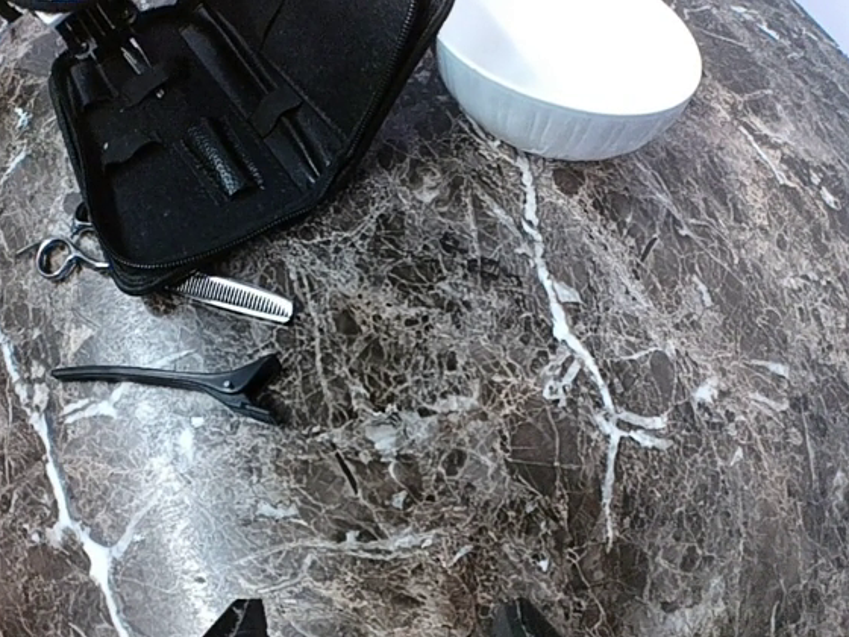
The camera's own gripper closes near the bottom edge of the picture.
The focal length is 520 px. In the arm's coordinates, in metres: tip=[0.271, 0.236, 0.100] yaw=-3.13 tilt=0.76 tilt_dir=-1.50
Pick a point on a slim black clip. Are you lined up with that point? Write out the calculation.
Slim black clip: at (235, 387)
Going straight down, the gripper lands at: (394, 579)
Offset right in the image ≈ -0.059 m
Offset up in the image ≈ 0.071 m
Image right, in the arm's axes = (cos(yaw), sin(yaw)) = (cos(-3.13), sin(-3.13)) = (-1.000, -0.012)
Image up, in the arm's axes = (-sin(yaw), cos(yaw)) = (0.012, -1.000)
Move = offset right · image right + offset up · image up = -0.059 · (-1.000, -0.012) + 0.071 · (0.012, -1.000) = (0.060, -0.070) m
Target = tip + move = (0.271, 0.236) + (0.060, -0.070) = (0.331, 0.166) m
Length of the move = √(0.060² + (-0.070)²) = 0.092 m
Lined up (within 0.02 m)? 0.092 ≥ 0.02, so no
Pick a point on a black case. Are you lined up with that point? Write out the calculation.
Black case: at (202, 152)
Going straight down, the gripper lands at: (394, 579)
Offset right in the image ≈ -0.092 m
Offset up in the image ≈ 0.189 m
Image right, in the arm's axes = (cos(yaw), sin(yaw)) = (cos(-3.13), sin(-3.13)) = (-1.000, -0.012)
Image up, in the arm's axes = (-sin(yaw), cos(yaw)) = (0.012, -1.000)
Move = offset right · image right + offset up · image up = -0.092 · (-1.000, -0.012) + 0.189 · (0.012, -1.000) = (0.094, -0.188) m
Target = tip + move = (0.271, 0.236) + (0.094, -0.188) = (0.365, 0.048) m
Length of the move = √(0.094² + (-0.188)²) = 0.210 m
Lined up (within 0.02 m)? 0.210 ≥ 0.02, so no
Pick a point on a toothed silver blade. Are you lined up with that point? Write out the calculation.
Toothed silver blade: at (222, 293)
Going straight down, the gripper lands at: (394, 579)
Offset right in the image ≈ -0.073 m
Offset up in the image ≈ 0.115 m
Image right, in the arm's axes = (cos(yaw), sin(yaw)) = (cos(-3.13), sin(-3.13)) = (-1.000, -0.012)
Image up, in the arm's axes = (-sin(yaw), cos(yaw)) = (0.012, -1.000)
Move = offset right · image right + offset up · image up = -0.073 · (-1.000, -0.012) + 0.115 · (0.012, -1.000) = (0.074, -0.114) m
Target = tip + move = (0.271, 0.236) + (0.074, -0.114) = (0.345, 0.122) m
Length of the move = √(0.074² + (-0.114)²) = 0.136 m
Lined up (within 0.02 m)? 0.136 ≥ 0.02, so no
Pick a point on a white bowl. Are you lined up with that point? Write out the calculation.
White bowl: at (579, 79)
Going straight down, the gripper lands at: (394, 579)
Offset right in the image ≈ 0.072 m
Offset up in the image ≈ 0.169 m
Image right, in the arm's axes = (cos(yaw), sin(yaw)) = (cos(-3.13), sin(-3.13)) = (-1.000, -0.012)
Image up, in the arm's axes = (-sin(yaw), cos(yaw)) = (0.012, -1.000)
Move = offset right · image right + offset up · image up = 0.072 · (-1.000, -0.012) + 0.169 · (0.012, -1.000) = (-0.070, -0.170) m
Target = tip + move = (0.271, 0.236) + (-0.070, -0.170) = (0.201, 0.066) m
Length of the move = √((-0.070)² + (-0.170)²) = 0.184 m
Lined up (within 0.02 m)? 0.184 ≥ 0.02, so no
